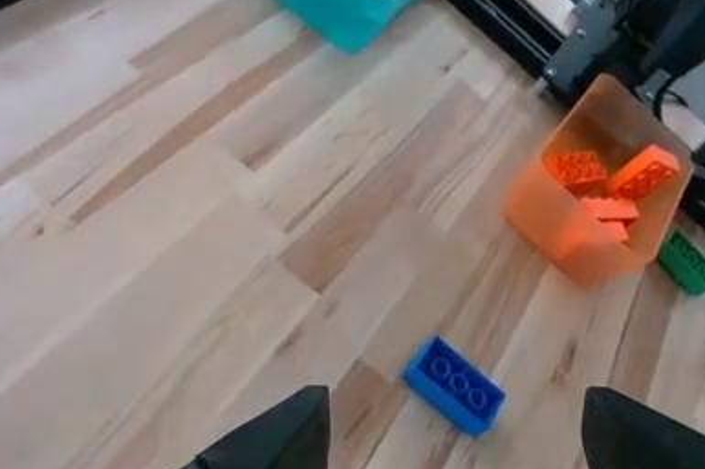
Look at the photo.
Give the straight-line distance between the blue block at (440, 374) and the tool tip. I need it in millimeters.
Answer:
Estimated at 286 millimetres.
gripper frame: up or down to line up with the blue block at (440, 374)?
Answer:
Move down.
